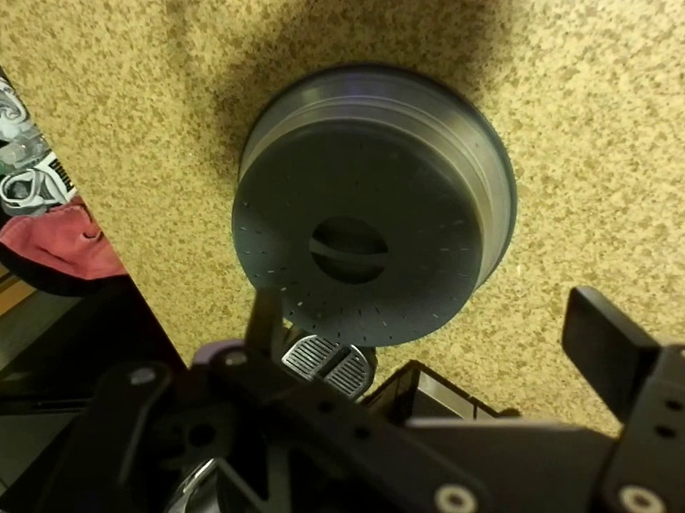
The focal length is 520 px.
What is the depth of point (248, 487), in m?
0.109
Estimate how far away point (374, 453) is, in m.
0.080
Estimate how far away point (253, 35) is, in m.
0.442
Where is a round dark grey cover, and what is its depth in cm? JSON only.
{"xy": [362, 163], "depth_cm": 38.4}
